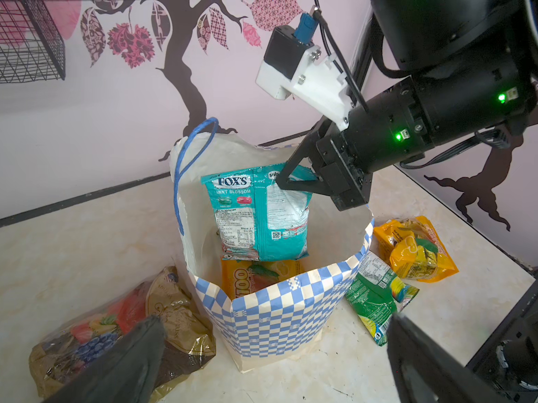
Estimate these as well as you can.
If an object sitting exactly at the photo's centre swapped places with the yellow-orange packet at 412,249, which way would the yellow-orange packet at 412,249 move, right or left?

Left

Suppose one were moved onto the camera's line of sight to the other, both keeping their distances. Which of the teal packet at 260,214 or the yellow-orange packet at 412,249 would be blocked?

The yellow-orange packet

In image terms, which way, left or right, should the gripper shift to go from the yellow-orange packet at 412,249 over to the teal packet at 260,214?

Left

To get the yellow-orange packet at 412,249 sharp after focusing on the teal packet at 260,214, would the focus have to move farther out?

Yes

